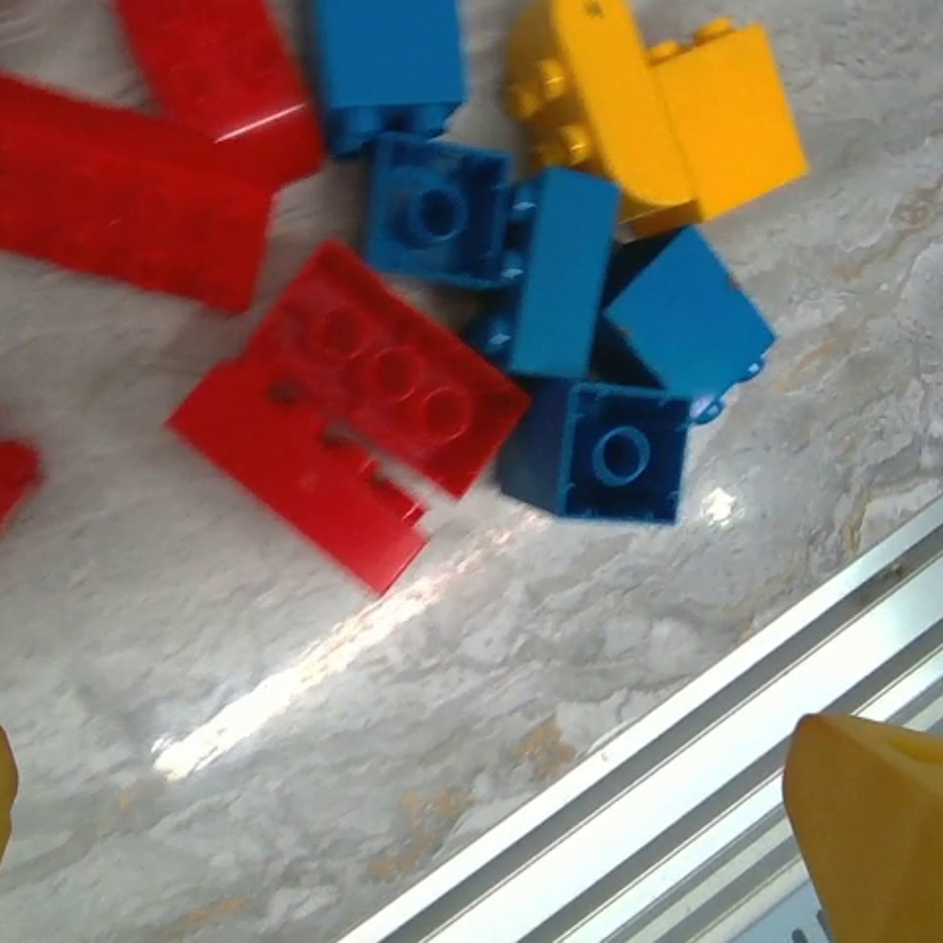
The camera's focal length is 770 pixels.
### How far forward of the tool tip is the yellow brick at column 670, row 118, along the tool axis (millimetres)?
133 mm

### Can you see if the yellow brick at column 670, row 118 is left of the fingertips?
Nope

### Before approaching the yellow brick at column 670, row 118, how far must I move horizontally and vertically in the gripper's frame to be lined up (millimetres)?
Right: 65 mm, up: 69 mm

